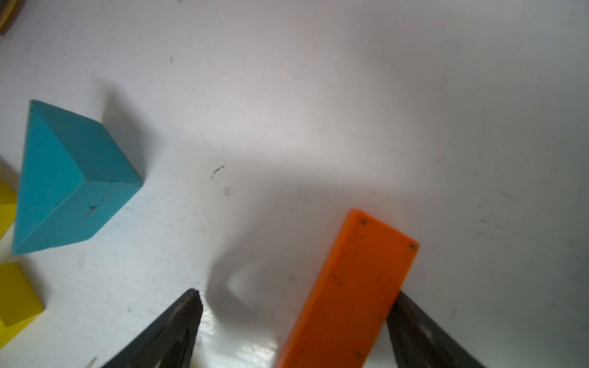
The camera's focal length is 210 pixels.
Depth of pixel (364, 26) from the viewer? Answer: 10.3 cm
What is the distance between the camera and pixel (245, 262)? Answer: 10.2 cm
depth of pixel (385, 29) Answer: 10.2 cm
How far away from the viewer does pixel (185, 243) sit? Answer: 10.3 cm
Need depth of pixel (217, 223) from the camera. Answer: 10.2 cm
